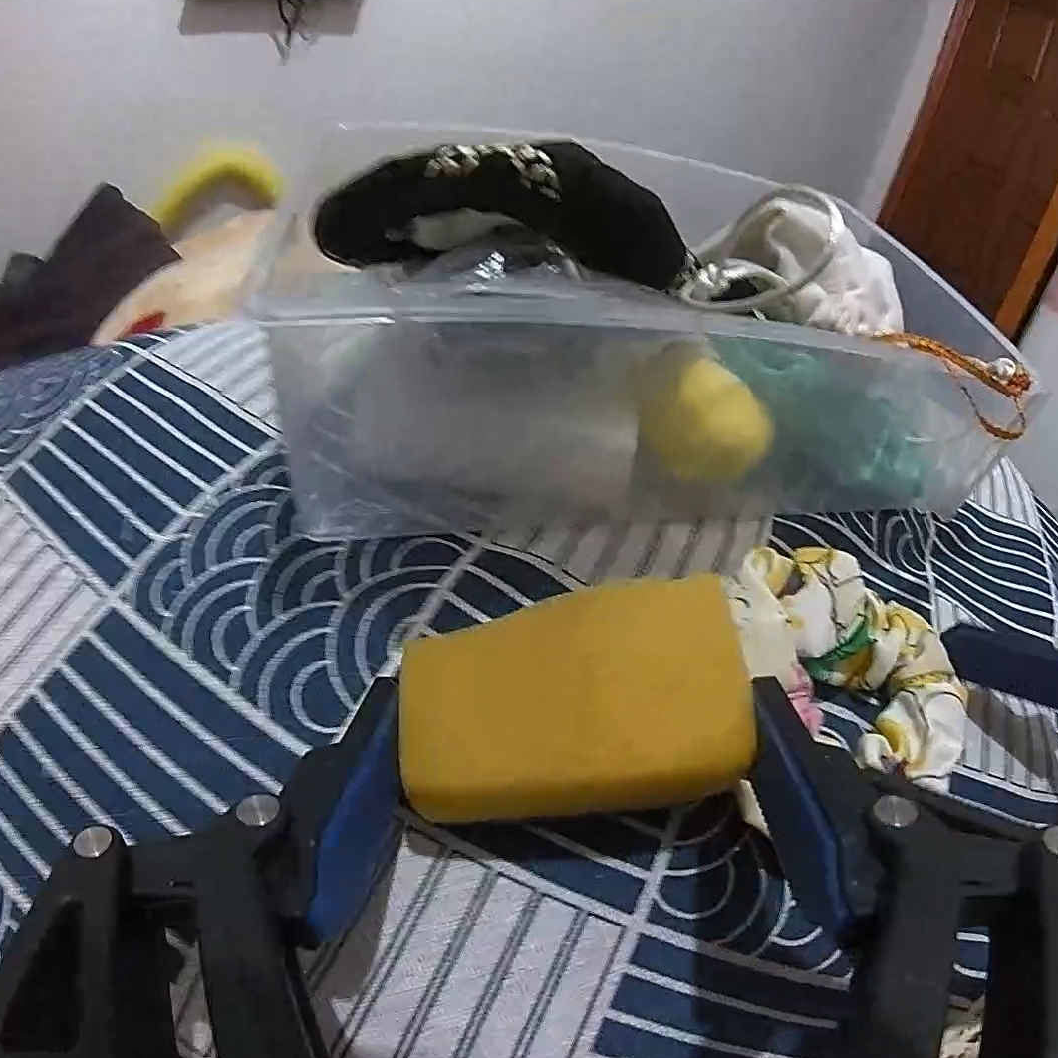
> Sanity check: how long is the yellow sponge at column 608, row 697 really (mm)?
roughly 64 millimeters
> Estimate the distance from the camera to the yellow sponge at column 608, row 697. (in mm)
roughly 106 millimeters
